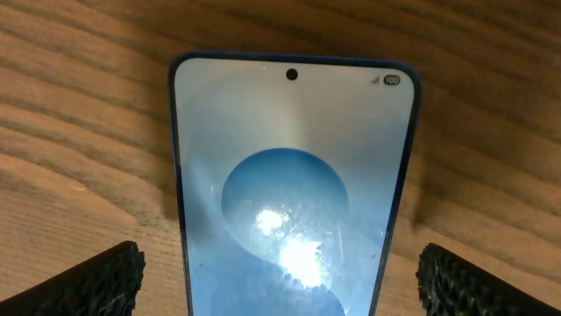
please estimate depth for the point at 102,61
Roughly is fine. It's 4 in away.
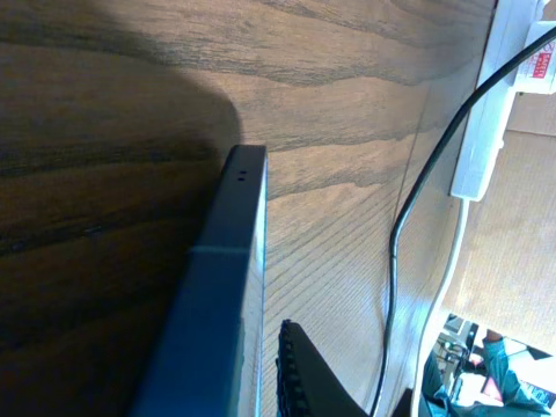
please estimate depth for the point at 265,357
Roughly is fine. It's 5 in away.
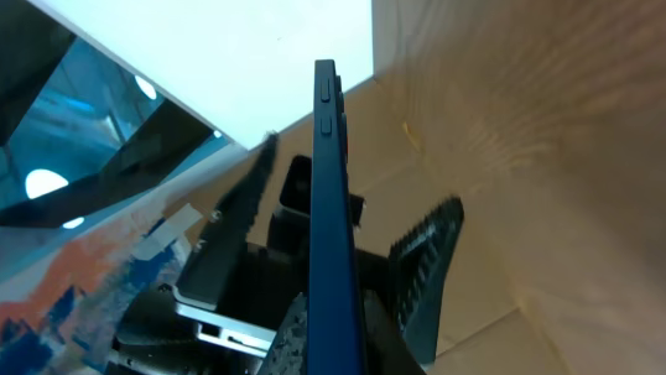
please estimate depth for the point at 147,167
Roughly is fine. It's 36 in away.
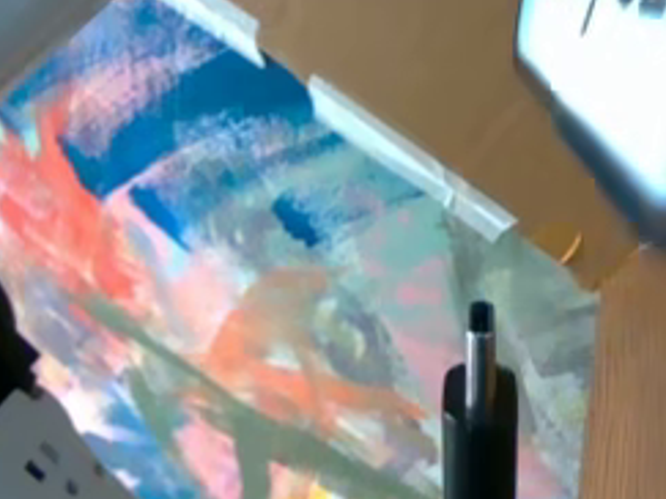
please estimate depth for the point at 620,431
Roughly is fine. It's 25 in away.
